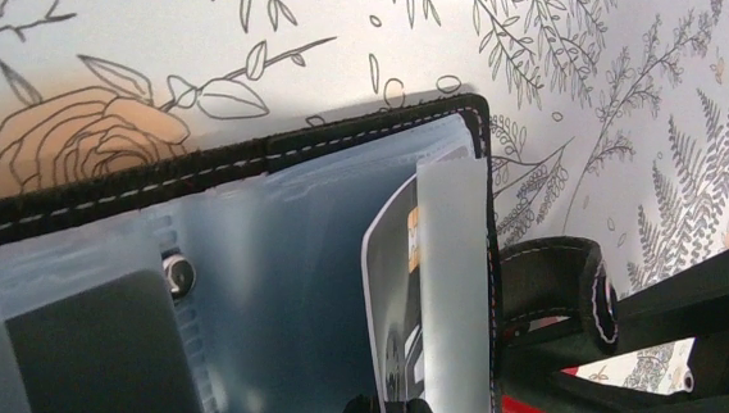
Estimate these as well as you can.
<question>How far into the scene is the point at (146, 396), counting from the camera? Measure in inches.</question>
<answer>Roughly 3.1 in from the viewpoint.</answer>
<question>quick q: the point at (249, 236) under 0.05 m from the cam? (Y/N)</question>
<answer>N</answer>
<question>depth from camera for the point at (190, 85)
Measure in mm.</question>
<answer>It's 81 mm away.</answer>
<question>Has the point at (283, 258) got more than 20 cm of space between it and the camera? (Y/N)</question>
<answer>N</answer>
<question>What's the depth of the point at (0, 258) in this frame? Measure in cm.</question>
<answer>6.6 cm from the camera.</answer>
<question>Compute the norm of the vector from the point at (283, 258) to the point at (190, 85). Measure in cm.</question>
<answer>It comes to 3.2 cm.</answer>
